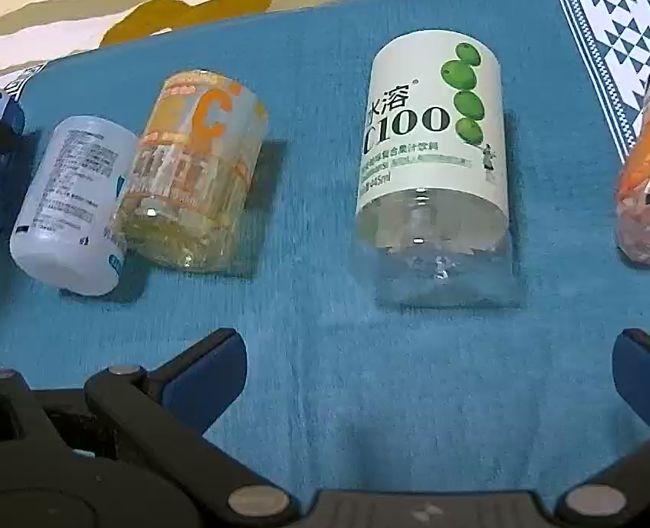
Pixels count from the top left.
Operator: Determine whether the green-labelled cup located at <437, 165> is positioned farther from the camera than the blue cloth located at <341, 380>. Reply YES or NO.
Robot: NO
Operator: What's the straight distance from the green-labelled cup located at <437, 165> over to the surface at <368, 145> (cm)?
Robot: 4 centimeters
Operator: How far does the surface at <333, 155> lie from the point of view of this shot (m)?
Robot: 0.29 meters
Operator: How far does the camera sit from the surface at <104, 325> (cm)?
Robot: 28 centimeters
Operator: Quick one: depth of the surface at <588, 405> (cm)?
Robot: 21 centimeters
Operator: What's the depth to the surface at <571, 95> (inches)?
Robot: 11 inches
